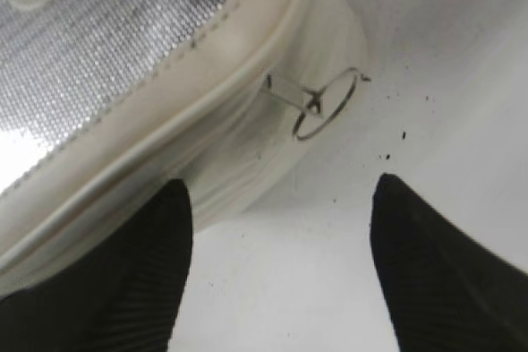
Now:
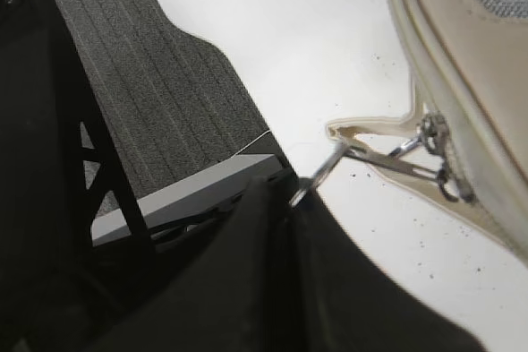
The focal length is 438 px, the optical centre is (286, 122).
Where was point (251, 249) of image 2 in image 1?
on the gripper
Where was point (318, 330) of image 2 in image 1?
on the gripper
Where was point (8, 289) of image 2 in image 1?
out of view
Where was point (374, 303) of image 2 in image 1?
on the gripper
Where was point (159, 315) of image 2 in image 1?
on the gripper
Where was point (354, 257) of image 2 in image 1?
on the gripper
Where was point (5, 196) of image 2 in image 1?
out of view
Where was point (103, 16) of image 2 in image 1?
out of view
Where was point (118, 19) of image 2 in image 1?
out of view
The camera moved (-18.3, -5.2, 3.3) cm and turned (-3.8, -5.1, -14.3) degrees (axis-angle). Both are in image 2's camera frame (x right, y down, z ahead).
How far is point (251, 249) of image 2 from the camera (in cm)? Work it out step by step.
Same point in image 1: it moves with the camera, so can't triangulate
Depth ≈ 8.3 cm
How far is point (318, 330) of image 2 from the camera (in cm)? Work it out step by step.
Same point in image 1: it moves with the camera, so can't triangulate
Depth ≈ 5.9 cm
